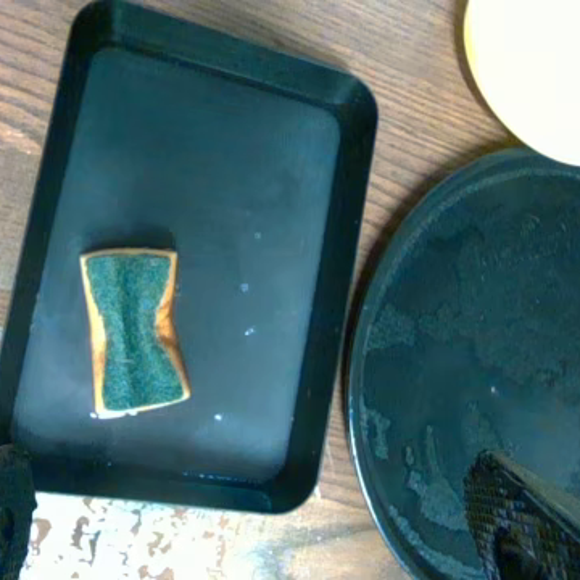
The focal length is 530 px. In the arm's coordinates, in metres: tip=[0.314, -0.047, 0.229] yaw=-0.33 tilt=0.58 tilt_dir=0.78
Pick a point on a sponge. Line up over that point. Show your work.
Sponge: at (140, 384)
Where the gripper would land: (144, 371)
Gap right in the image ≈ -0.001 m
Gap up in the image ≈ -0.007 m
Image right, in the arm's axes = (cos(yaw), sin(yaw)) = (cos(-0.33), sin(-0.33)) = (0.946, -0.324)
Image up, in the arm's axes = (-sin(yaw), cos(yaw)) = (0.324, 0.946)
Move = gap right · image right + gap up · image up = -0.001 · (0.946, -0.324) + (-0.007) · (0.324, 0.946) = (-0.003, -0.006) m
Target = tip + move = (0.314, -0.047) + (-0.003, -0.006) = (0.311, -0.053) m
Distance to move = √((-0.003)² + (-0.006)²) = 0.007 m
Lined up before the move (within 0.02 m)? 0.007 < 0.02, so yes
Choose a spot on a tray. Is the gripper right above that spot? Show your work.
Tray: at (211, 136)
Where the gripper would land: (144, 371)
Gap right in the image ≈ 0.042 m
Gap up in the image ≈ 0.148 m
Image right, in the arm's axes = (cos(yaw), sin(yaw)) = (cos(-0.33), sin(-0.33)) = (0.946, -0.324)
Image up, in the arm's axes = (-sin(yaw), cos(yaw)) = (0.324, 0.946)
Move = gap right · image right + gap up · image up = 0.042 · (0.946, -0.324) + 0.148 · (0.324, 0.946) = (0.088, 0.126) m
Target = tip + move = (0.314, -0.047) + (0.088, 0.126) = (0.402, 0.079) m
Distance to move = √(0.088² + 0.126²) = 0.154 m
Lined up (within 0.02 m)? 0.154 ≥ 0.02, so no
